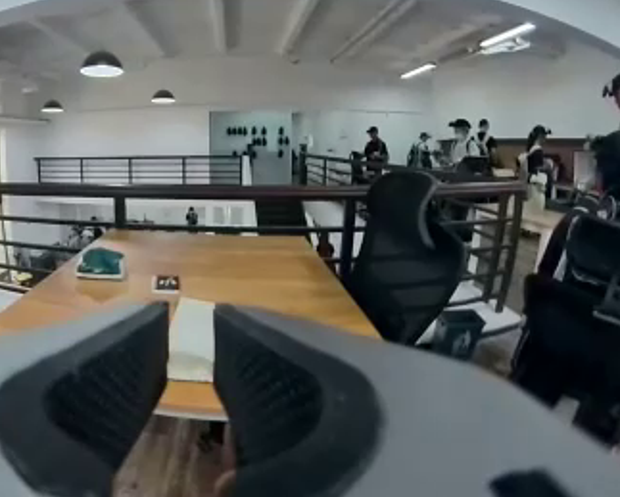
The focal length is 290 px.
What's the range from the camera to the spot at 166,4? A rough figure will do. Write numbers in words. Three hundred four centimetres.
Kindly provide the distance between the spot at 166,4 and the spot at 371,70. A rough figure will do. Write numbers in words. Four hundred ninety-four centimetres.
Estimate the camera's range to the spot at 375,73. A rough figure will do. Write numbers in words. Six hundred thirty-eight centimetres.
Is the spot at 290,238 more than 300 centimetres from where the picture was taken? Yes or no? No.
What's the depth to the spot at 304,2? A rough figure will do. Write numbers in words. Three hundred sixty-four centimetres.
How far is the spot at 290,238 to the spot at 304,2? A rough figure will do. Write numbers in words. Four hundred twenty-eight centimetres.
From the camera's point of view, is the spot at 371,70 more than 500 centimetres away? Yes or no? Yes.
